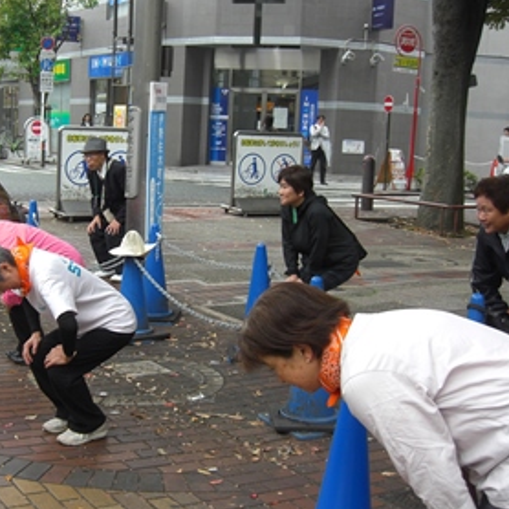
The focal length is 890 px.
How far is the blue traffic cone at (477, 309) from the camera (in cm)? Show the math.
Edges: (477, 292), (476, 321)
Actual size ≈ 13.6 cm
Size in pixels = sqrt((477 - 476)^2 + (321 - 292)^2) = 29 px
Distance = focal length * actual size / size in pixels = 890 * 13.6 / 29 = 417.4 cm
